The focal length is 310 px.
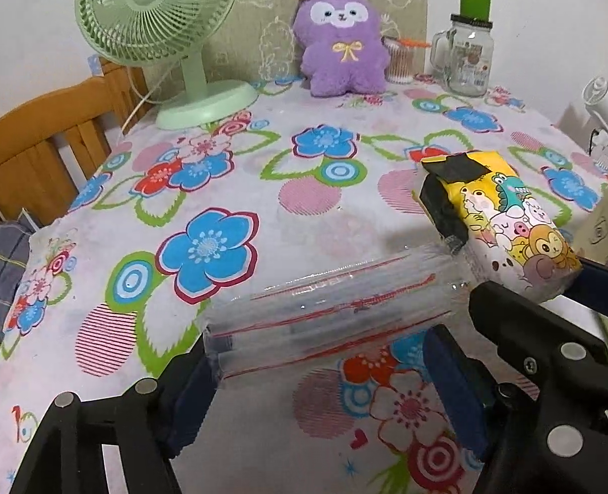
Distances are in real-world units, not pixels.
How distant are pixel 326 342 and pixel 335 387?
65 millimetres

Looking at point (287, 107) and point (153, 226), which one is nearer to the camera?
point (153, 226)

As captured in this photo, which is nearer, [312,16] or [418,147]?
[418,147]

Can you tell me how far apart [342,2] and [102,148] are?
22.25 inches

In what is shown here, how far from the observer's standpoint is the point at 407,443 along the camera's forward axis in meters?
0.12

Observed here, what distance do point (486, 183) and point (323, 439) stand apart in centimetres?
13.9

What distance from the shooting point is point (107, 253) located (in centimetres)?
23.6

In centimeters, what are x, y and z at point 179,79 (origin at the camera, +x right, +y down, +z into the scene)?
(-24.7, -32.0, 50.4)

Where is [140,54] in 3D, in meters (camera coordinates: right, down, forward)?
(-0.209, -0.237, 0.291)

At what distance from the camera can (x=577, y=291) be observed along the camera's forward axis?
8.9cm

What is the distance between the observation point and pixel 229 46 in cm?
47.4

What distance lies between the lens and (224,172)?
30.2 centimetres

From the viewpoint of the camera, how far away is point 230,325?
10.0 centimetres

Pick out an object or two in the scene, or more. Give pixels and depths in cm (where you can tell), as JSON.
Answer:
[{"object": "tissue pack", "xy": [499, 218], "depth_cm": 10.2}, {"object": "green desk fan", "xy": [156, 1], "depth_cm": 23.7}, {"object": "wooden headboard", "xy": [30, 158]}, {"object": "floral tablecloth", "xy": [232, 173], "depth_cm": 29.7}]

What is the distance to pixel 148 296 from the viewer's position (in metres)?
0.20

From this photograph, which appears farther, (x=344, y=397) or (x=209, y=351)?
(x=344, y=397)

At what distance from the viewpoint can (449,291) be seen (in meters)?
0.10

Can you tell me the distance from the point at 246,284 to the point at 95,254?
158 millimetres
